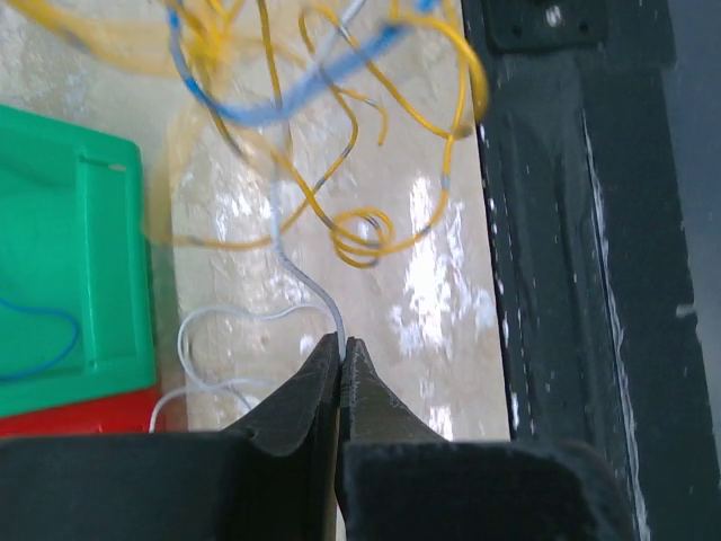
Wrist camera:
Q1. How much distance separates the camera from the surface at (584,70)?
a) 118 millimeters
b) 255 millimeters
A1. b

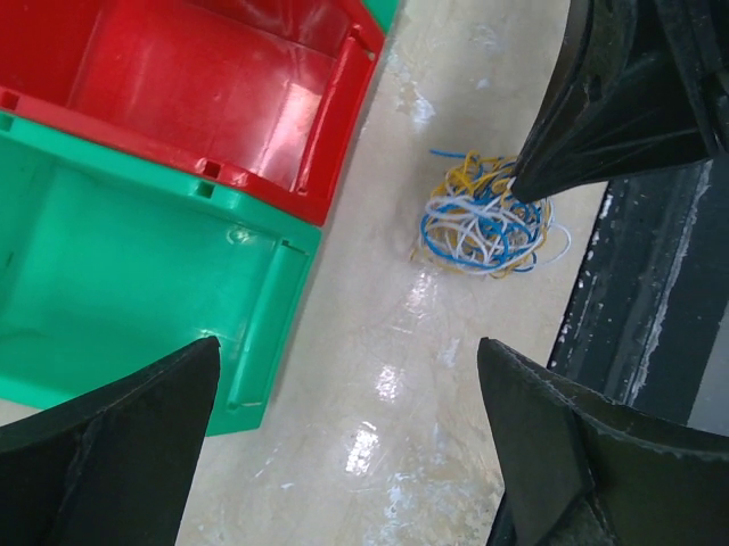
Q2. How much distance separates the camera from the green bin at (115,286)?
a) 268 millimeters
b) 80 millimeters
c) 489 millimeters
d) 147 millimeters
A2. a

